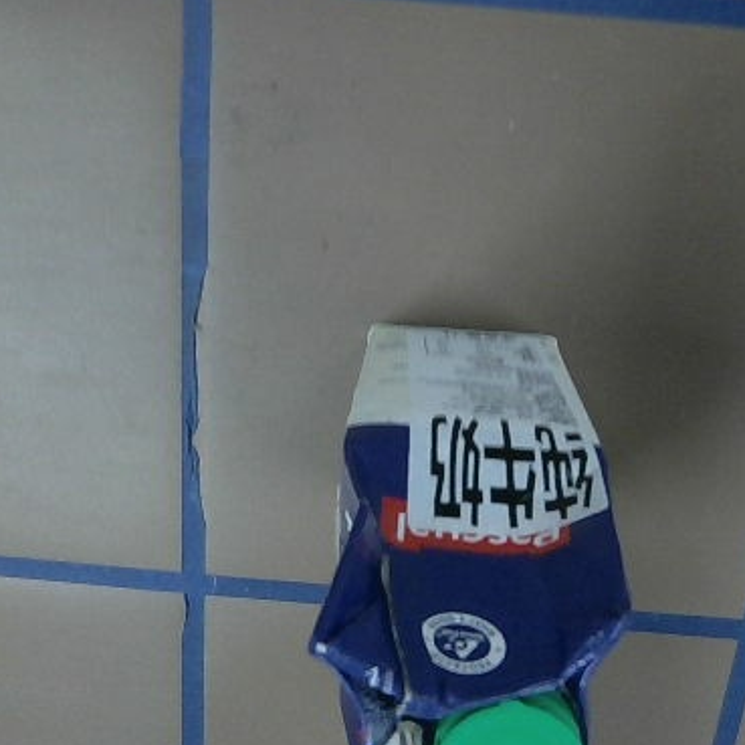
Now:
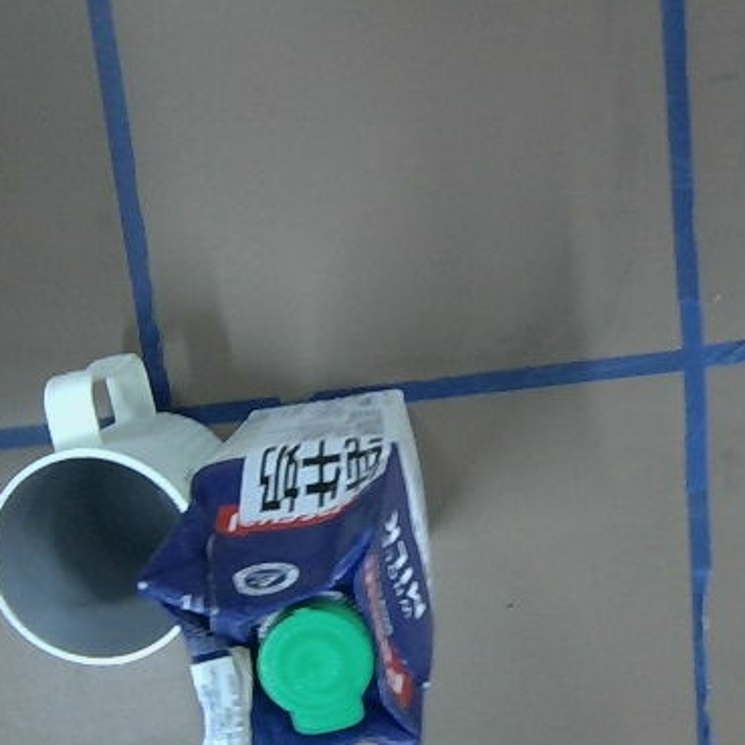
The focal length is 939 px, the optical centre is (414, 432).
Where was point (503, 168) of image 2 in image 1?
out of view
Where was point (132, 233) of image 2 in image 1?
out of view
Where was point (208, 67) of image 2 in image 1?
out of view
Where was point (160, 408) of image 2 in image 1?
out of view
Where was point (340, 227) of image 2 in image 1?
out of view
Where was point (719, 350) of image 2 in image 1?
out of view
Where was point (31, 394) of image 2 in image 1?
out of view
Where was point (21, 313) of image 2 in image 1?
out of view
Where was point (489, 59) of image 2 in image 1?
out of view
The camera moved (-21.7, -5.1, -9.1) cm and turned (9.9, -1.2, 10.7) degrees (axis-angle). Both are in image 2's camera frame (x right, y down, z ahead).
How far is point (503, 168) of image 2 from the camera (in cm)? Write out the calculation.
Same point in image 1: out of view, so can't triangulate
Estimated depth ≈ 41.4 cm
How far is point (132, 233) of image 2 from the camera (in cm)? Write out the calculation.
Same point in image 1: out of view, so can't triangulate
Estimated depth ≈ 42.1 cm
